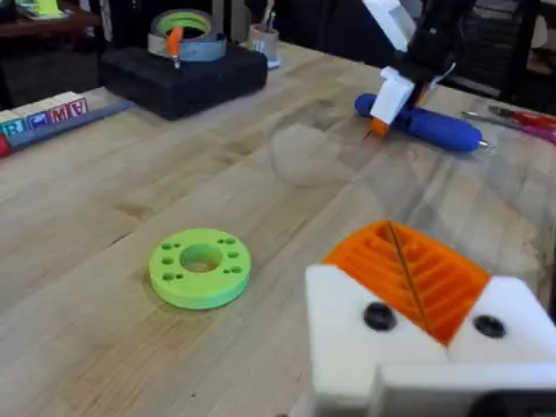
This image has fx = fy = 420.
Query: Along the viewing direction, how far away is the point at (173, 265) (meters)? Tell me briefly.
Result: The depth of the point at (173, 265) is 0.37 m.
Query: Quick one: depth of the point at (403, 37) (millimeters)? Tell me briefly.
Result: The point at (403, 37) appears at a camera distance of 605 mm.
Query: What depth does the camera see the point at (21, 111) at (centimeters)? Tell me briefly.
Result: Measured from the camera, the point at (21, 111) is 56 cm away.
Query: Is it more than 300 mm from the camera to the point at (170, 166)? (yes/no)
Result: yes
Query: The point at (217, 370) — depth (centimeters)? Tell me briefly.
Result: The point at (217, 370) appears at a camera distance of 31 cm.
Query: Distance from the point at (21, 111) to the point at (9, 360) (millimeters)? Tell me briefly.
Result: The point at (21, 111) lies at a distance from the point at (9, 360) of about 380 mm.
